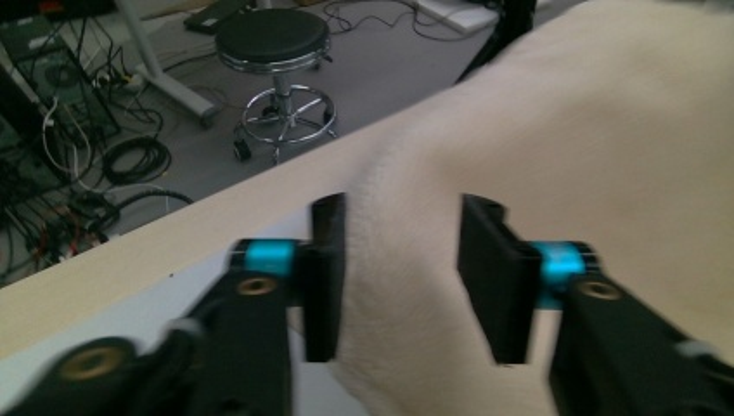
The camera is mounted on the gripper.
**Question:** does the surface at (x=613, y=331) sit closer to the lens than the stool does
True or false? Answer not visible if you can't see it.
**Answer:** True.

